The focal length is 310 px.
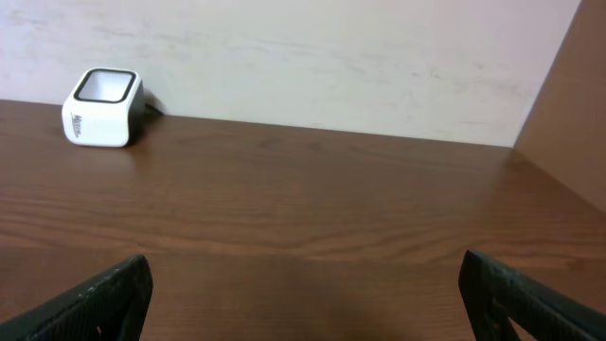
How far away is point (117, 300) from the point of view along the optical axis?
0.08m

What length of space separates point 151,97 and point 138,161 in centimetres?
18.7

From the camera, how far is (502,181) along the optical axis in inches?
21.00

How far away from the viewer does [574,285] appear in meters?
0.34

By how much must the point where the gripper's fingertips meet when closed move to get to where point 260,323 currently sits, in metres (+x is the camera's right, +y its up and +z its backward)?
(-0.033, -0.094, -0.161)

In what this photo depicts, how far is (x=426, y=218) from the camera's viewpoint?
414 mm

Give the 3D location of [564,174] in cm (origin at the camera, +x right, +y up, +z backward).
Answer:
(48.2, -1.0, -55.4)

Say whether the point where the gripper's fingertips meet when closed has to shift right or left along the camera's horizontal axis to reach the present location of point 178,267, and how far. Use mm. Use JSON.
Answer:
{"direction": "left", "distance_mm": 117}

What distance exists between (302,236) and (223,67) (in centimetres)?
35.8

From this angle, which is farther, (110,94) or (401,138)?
(401,138)

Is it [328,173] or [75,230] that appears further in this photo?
[328,173]

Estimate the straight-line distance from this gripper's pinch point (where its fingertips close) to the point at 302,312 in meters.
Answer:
0.20

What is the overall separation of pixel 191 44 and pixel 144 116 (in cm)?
16.1

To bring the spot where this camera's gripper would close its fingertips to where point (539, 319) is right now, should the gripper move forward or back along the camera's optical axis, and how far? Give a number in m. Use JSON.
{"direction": "back", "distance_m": 0.030}

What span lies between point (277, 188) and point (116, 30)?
38.9 cm

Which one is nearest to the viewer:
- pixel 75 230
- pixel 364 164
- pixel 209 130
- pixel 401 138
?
pixel 75 230

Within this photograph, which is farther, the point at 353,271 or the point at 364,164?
the point at 364,164

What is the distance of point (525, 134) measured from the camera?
64.1cm

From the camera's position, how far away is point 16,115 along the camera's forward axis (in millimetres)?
513

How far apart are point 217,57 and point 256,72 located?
0.237 feet

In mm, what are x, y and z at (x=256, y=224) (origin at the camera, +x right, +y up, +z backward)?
(-52, -64, -361)

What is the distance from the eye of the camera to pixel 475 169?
564 mm

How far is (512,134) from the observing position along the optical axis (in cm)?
66.3

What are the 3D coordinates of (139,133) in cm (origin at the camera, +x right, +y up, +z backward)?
(-26.9, 6.0, -51.3)

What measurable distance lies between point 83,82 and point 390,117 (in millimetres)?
540

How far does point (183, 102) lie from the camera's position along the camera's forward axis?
581 millimetres

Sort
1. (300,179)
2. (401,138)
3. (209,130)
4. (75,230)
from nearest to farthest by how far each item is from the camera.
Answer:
(75,230), (300,179), (209,130), (401,138)
